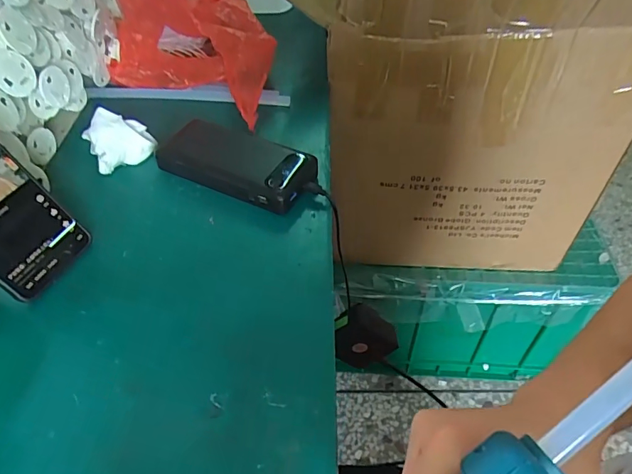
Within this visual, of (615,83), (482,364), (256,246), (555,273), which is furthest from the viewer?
(482,364)

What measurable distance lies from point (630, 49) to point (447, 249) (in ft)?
1.282

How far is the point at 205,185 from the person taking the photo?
0.455 m

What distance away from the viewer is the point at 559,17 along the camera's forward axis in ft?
1.682

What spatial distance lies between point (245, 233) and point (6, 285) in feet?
0.630

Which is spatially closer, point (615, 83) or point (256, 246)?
point (256, 246)

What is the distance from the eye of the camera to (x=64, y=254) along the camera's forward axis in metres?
0.388

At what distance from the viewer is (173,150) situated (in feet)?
1.527

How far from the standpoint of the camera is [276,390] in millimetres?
314

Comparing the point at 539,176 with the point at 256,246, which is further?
the point at 539,176

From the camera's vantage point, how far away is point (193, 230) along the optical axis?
1.379 feet

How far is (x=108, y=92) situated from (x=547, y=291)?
789 millimetres

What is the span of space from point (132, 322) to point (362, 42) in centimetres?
41.6

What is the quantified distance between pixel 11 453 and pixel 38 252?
15.4 cm

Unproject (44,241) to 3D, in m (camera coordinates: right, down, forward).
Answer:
(-0.224, 0.004, 0.377)

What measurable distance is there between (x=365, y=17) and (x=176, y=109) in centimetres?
26.0

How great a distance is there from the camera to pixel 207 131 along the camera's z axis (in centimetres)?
49.6

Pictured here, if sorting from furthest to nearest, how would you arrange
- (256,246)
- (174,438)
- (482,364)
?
(482,364), (256,246), (174,438)

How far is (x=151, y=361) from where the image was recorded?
332mm

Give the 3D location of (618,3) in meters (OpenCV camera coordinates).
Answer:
(0.329, -0.254, 0.496)

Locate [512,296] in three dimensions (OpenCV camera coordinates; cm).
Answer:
(36.3, 11.0, 84.3)

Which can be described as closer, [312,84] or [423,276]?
[312,84]

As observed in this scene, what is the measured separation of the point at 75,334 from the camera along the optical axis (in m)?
0.350
